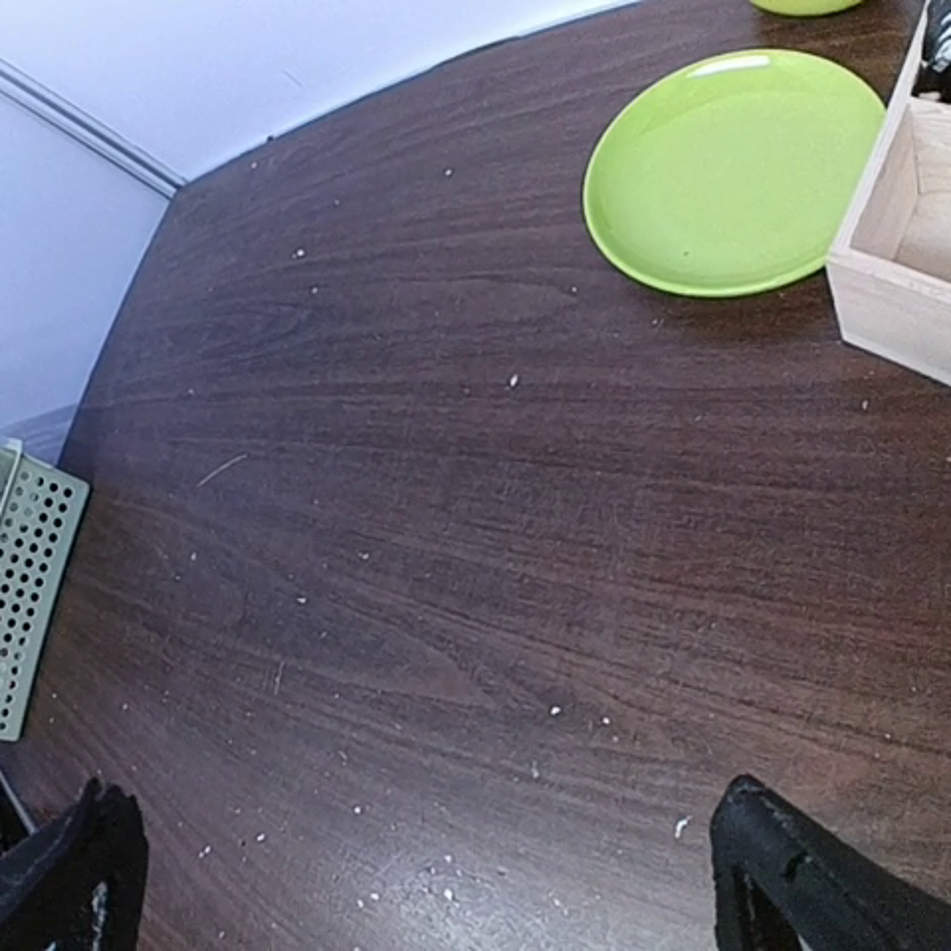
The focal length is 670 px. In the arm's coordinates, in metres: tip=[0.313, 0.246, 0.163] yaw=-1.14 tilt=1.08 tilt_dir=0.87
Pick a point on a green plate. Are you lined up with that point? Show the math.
Green plate: at (724, 177)
Where the gripper would land if lowered straight down: (702, 798)
Offset right in the picture ≈ 0.074 m
Offset up in the picture ≈ 0.248 m
Picture right, in the arm's axes = (cos(yaw), sin(yaw)) = (cos(-1.14), sin(-1.14)) = (0.418, -0.909)
Picture up, in the arm's axes = (-sin(yaw), cos(yaw)) = (0.909, 0.418)
Move = offset right · picture right + offset up · picture up = 0.074 · (0.418, -0.909) + 0.248 · (0.909, 0.418) = (0.256, 0.036) m
Target = tip + move = (0.313, 0.246) + (0.256, 0.036) = (0.569, 0.282) m
Length of the move = √(0.256² + 0.036²) = 0.259 m
Lined up (within 0.02 m)? 0.259 ≥ 0.02, so no
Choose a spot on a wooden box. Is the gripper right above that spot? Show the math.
Wooden box: at (934, 252)
Where the gripper would land if lowered straight down: (702, 798)
Offset right in the picture ≈ 0.141 m
Offset up in the picture ≈ 0.168 m
Picture right, in the arm's axes = (cos(yaw), sin(yaw)) = (cos(-1.14), sin(-1.14)) = (0.418, -0.909)
Picture up, in the arm's axes = (-sin(yaw), cos(yaw)) = (0.909, 0.418)
Move = offset right · picture right + offset up · picture up = 0.141 · (0.418, -0.909) + 0.168 · (0.909, 0.418) = (0.212, -0.058) m
Target = tip + move = (0.313, 0.246) + (0.212, -0.058) = (0.525, 0.188) m
Length of the move = √(0.212² + (-0.058)²) = 0.220 m
Lined up (within 0.02 m)? 0.220 ≥ 0.02, so no
